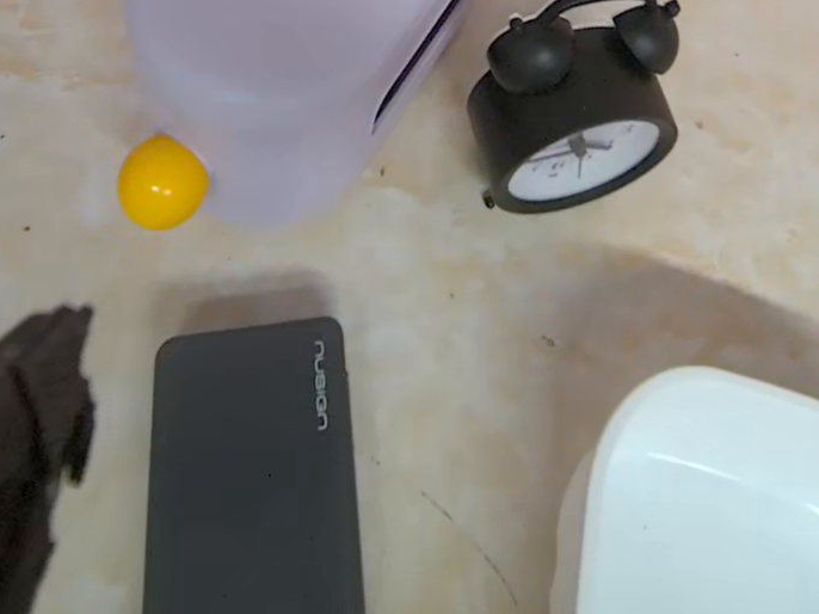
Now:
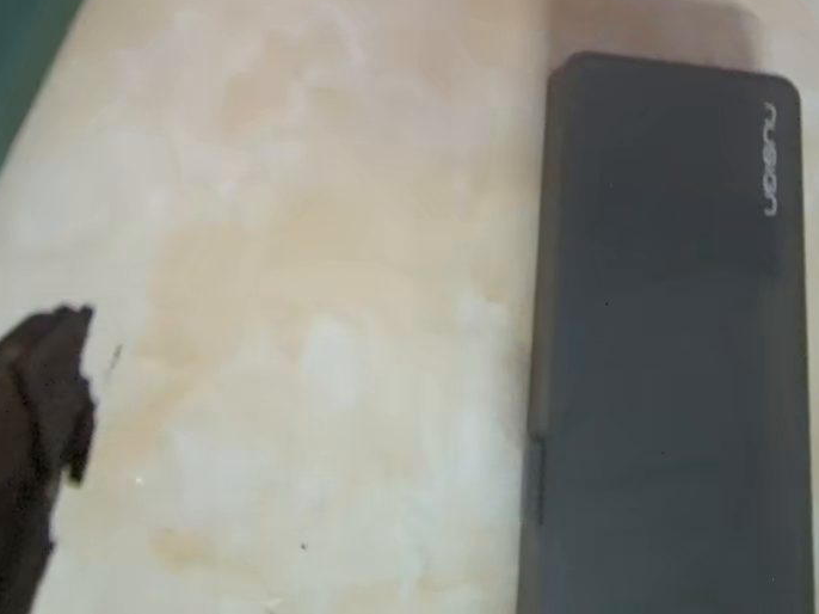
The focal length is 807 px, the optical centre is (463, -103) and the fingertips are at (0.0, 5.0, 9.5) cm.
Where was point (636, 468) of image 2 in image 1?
out of view
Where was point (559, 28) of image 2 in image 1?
[166, 325]
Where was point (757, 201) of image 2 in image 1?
[311, 422]
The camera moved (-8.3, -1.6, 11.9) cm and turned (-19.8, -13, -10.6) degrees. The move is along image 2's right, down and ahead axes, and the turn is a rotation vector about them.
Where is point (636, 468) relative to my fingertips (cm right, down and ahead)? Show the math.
In image 1: out of view, so can't triangulate
Depth by eye ≈ 19.6 cm
Right of the camera ≈ 4.2 cm
Down from the camera ≈ 13.0 cm
Offset = (right, down, depth) - fingertips = (4.2, 13.0, 19.6) - (0.0, 5.0, 9.5) = (4.2, 8.0, 10.1) cm
Would closing now pinch that exact spot? no
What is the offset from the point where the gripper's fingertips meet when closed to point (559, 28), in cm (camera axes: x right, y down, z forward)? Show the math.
In image 1: (166, 325)
Lens distortion: small
Without the rotation = (166, 325) rotated by (19.8, 13, 10.6) degrees = (342, -36)
Shift in x = 342 - 559 = -217 px
Pixels from centre = 342 - 463 = -121 px
Depth = (focal length × move right - pixels from centre × move ahead) / shift = (807 × (-8.3) - (-121) × 11.9) / (-217) = (-6698.1 - (-1439.9)) / (-217) = -5258.2 / (-217) = 24.2 cm
Right of the camera ≈ 2.9 cm
Down from the camera ≈ 3.7 cm
Offset = (right, down, depth) - fingertips = (2.9, 3.7, 24.2) - (0.0, 5.0, 9.5) = (2.9, -1.3, 14.7) cm
Would closing now pinch that exact spot? no
